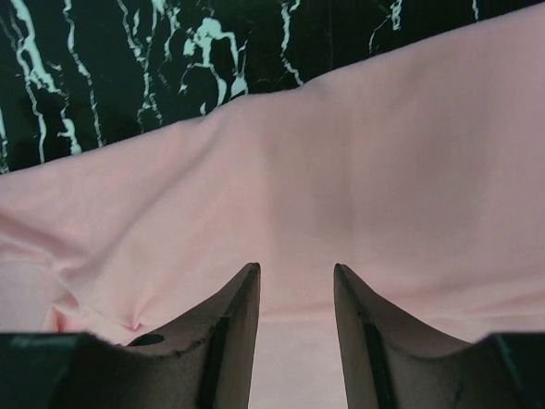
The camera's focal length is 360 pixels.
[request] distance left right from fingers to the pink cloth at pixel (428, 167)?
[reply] Roughly 5.8 cm to the right for the pink cloth at pixel (428, 167).
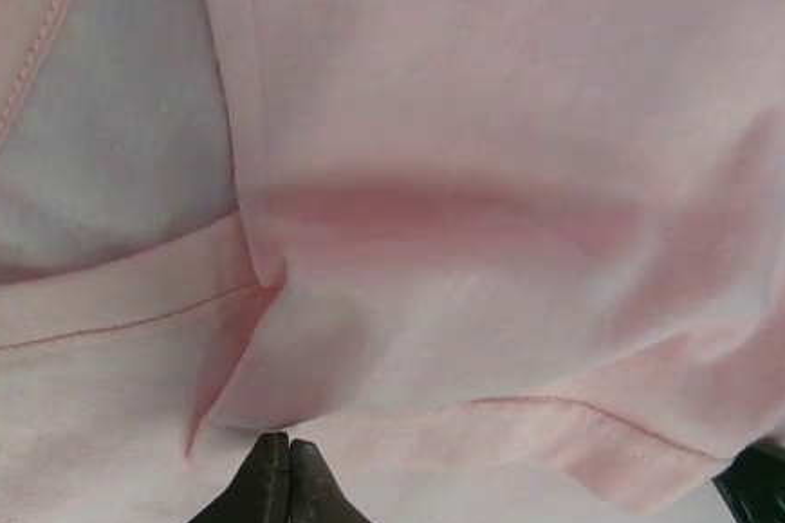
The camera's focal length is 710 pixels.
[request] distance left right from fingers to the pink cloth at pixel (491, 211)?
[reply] Roughly 3.9 cm to the right for the pink cloth at pixel (491, 211).
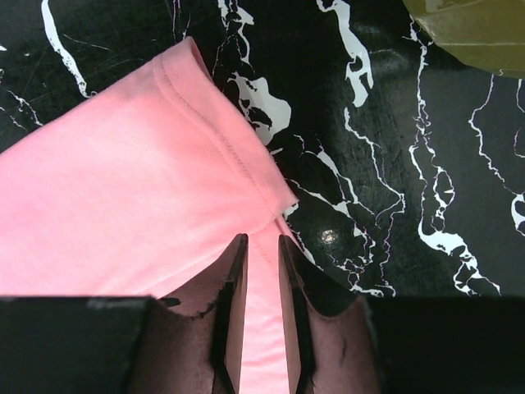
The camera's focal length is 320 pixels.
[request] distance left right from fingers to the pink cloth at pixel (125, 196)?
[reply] Roughly 8.3 cm to the left for the pink cloth at pixel (125, 196).
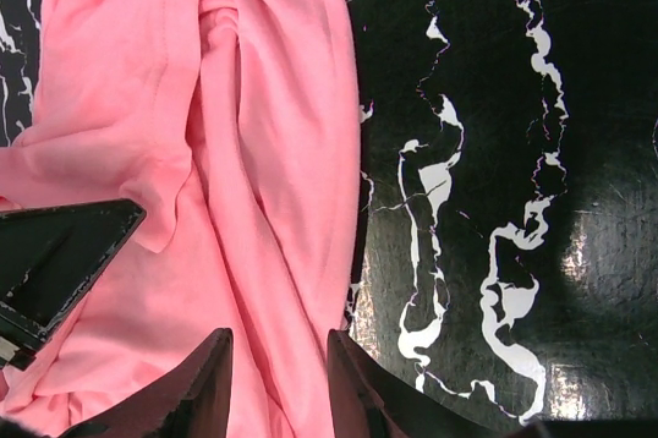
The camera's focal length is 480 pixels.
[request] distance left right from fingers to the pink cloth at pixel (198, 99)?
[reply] Roughly 4.2 cm to the left for the pink cloth at pixel (198, 99).
